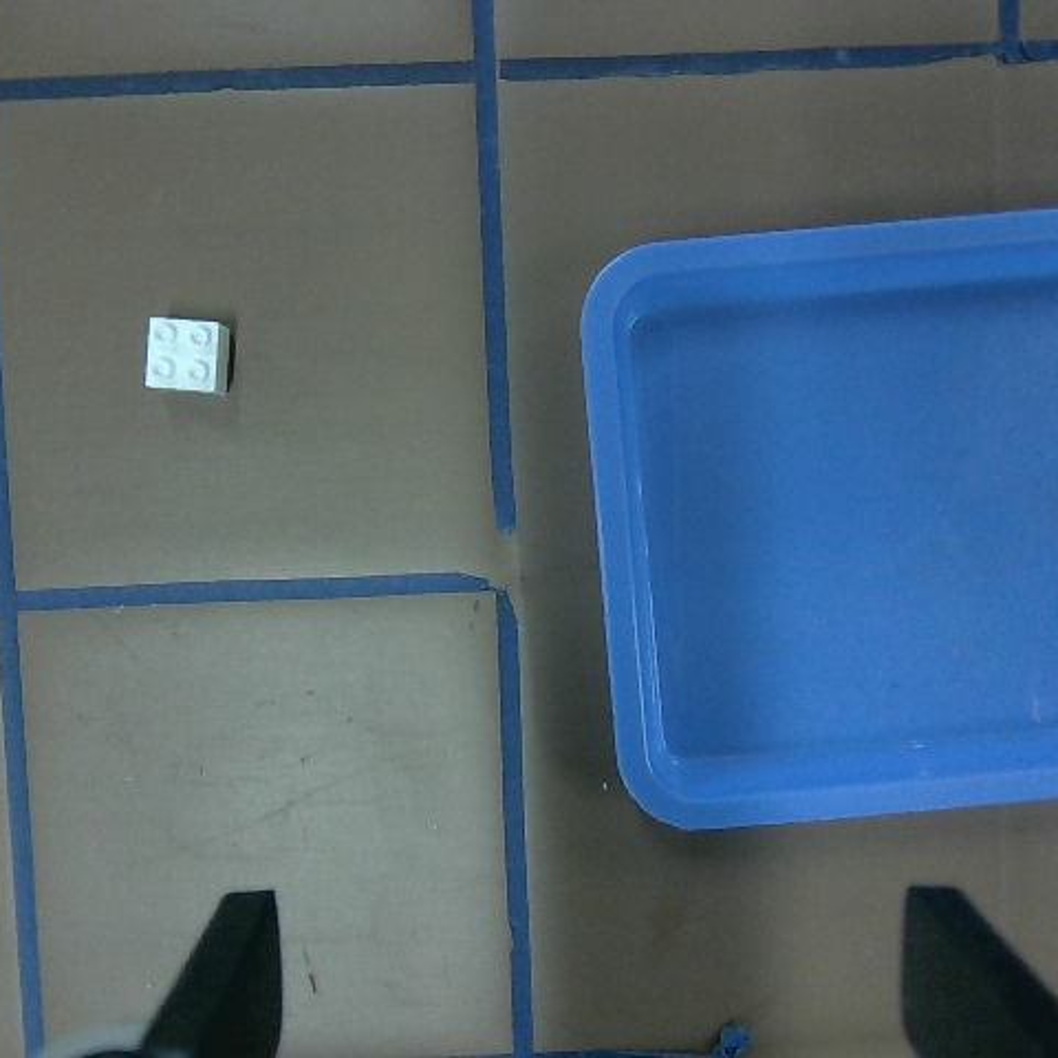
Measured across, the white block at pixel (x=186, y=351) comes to 1.4 inches.
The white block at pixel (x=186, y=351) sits 18.5 inches from the camera.
